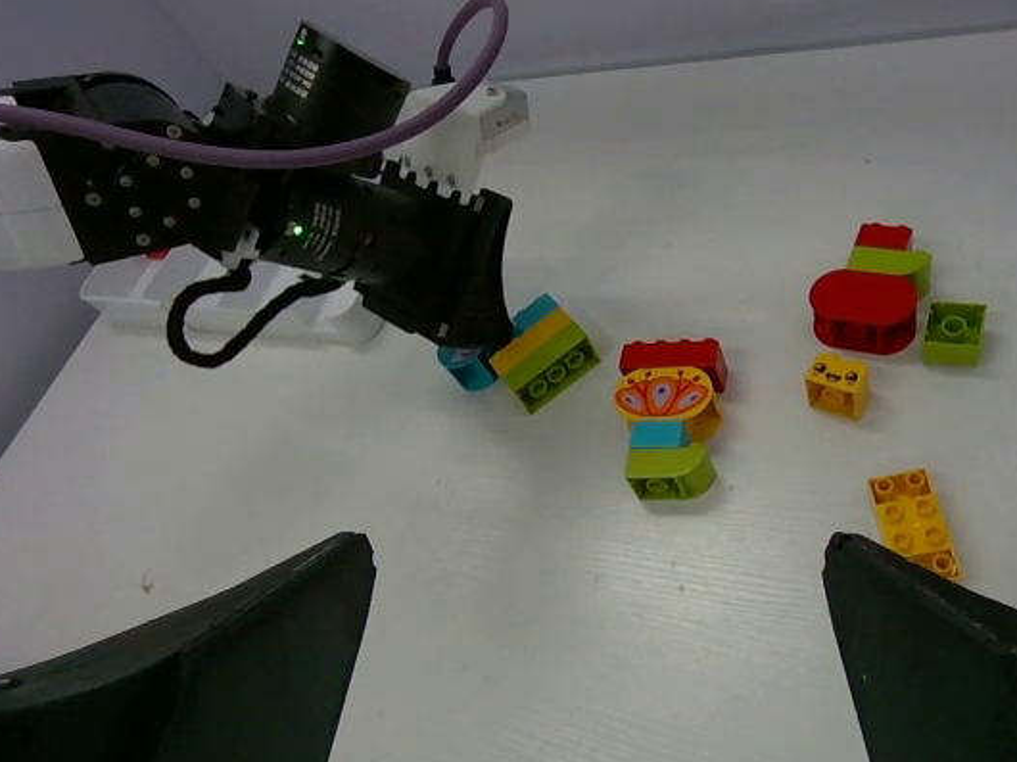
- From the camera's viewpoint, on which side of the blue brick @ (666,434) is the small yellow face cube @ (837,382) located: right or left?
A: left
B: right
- B
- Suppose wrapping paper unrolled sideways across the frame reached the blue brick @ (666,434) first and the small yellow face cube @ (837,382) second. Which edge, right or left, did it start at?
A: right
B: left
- B
